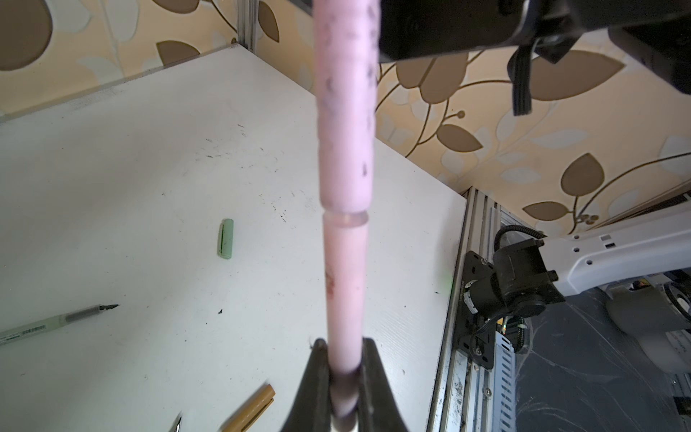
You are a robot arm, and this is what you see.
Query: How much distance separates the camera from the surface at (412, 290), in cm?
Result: It's roughly 41.0 cm from the lens.
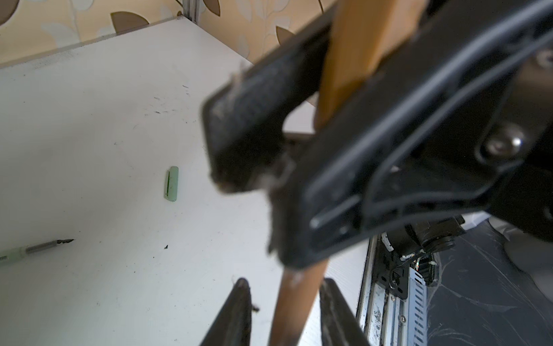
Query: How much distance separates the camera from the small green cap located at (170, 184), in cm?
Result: It's roughly 36.9 cm from the lens.
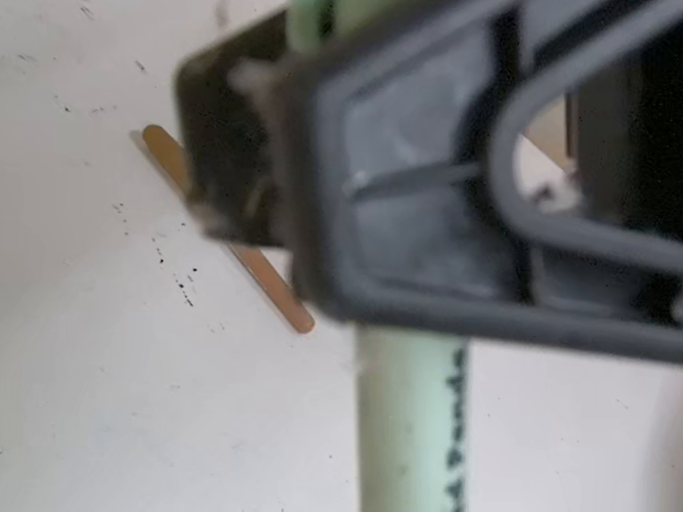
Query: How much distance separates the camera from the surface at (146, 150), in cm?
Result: It's roughly 39.3 cm from the lens.
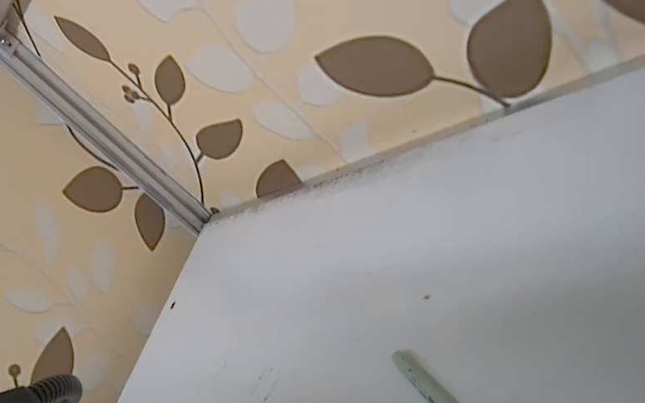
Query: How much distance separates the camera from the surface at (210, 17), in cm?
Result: It's roughly 62.6 cm from the lens.
